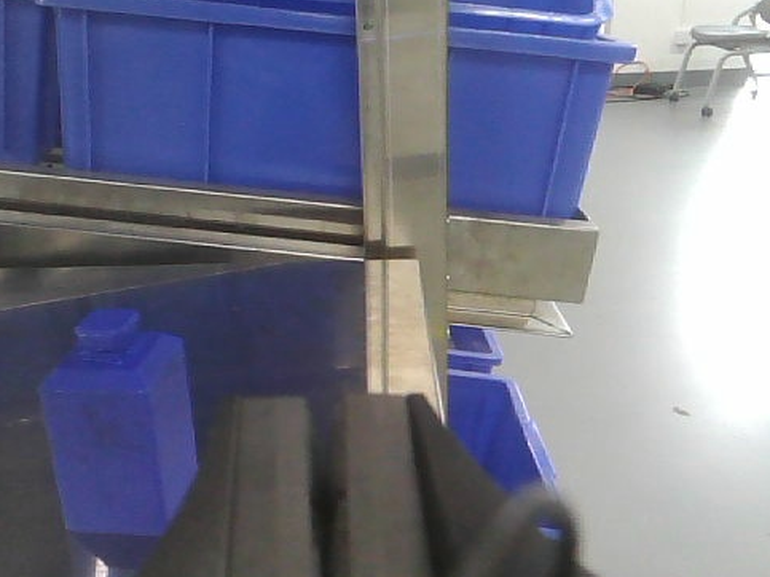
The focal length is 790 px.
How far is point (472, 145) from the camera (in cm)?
64.7
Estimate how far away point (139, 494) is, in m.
0.324
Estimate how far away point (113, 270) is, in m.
0.594
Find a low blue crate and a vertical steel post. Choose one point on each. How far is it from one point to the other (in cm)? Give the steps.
Low blue crate: pixel (493, 419), depth ≈ 115.3 cm
Vertical steel post: pixel (396, 120), depth ≈ 56.7 cm
Gap in the image plane ≈ 40.3 cm
Depth gap = 115.3 - 56.7 = 58.6 cm
Total distance = √(gap in the image plane² + depth gap²) = √(40.3² + 58.6²) = 71.1 cm
